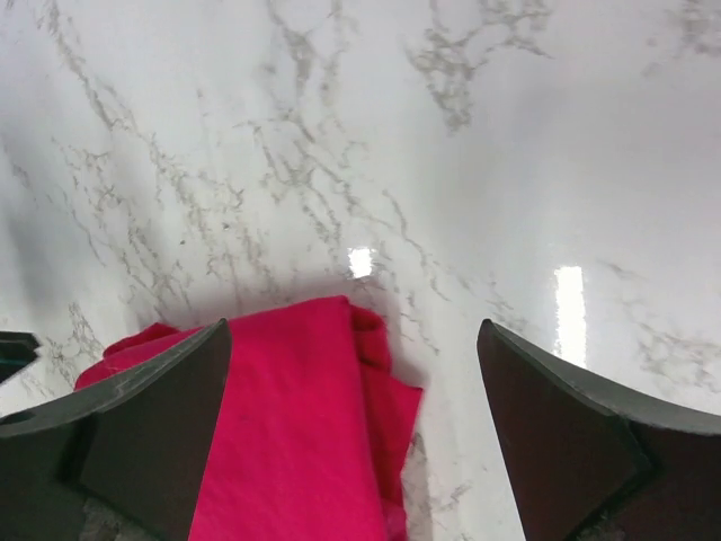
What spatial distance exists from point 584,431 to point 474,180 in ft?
0.546

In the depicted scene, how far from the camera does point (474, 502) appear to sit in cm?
26.9

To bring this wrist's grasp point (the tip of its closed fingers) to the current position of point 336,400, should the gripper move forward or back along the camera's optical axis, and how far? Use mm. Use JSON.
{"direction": "forward", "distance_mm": 84}

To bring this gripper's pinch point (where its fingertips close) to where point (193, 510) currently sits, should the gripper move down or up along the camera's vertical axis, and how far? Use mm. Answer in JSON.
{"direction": "down", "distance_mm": 43}

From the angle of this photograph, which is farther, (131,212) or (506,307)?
(131,212)

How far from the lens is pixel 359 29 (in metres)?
0.228

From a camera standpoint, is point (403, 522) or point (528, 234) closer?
point (528, 234)

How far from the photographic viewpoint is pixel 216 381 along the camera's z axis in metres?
0.134

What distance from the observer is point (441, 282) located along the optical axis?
24.5 centimetres

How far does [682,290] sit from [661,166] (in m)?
0.060

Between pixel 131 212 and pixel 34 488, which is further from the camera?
pixel 131 212

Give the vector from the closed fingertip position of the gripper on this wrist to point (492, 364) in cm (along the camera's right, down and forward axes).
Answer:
(4.3, 0.8, -1.4)

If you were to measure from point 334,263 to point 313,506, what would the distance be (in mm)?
140

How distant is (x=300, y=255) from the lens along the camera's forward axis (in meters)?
0.269

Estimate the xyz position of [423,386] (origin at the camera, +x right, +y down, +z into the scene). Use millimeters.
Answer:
(39, 68, 262)

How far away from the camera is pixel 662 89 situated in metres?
0.194

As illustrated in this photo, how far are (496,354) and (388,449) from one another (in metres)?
0.160

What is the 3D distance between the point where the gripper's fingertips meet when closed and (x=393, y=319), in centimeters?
11.2

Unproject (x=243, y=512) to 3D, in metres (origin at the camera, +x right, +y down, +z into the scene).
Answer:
(-0.071, 0.149, 0.271)

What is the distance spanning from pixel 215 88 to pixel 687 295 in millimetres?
277

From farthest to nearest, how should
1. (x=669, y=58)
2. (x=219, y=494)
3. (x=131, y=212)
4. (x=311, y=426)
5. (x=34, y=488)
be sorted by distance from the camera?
(x=131, y=212)
(x=219, y=494)
(x=311, y=426)
(x=669, y=58)
(x=34, y=488)

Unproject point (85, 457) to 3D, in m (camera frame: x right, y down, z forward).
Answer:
(-0.044, 0.030, 0.071)

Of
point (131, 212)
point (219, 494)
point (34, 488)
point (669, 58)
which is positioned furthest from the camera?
point (131, 212)

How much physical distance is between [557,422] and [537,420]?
1.0cm

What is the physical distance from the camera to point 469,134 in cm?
22.3

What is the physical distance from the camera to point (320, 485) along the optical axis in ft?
0.802

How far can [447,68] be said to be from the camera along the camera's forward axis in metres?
0.219
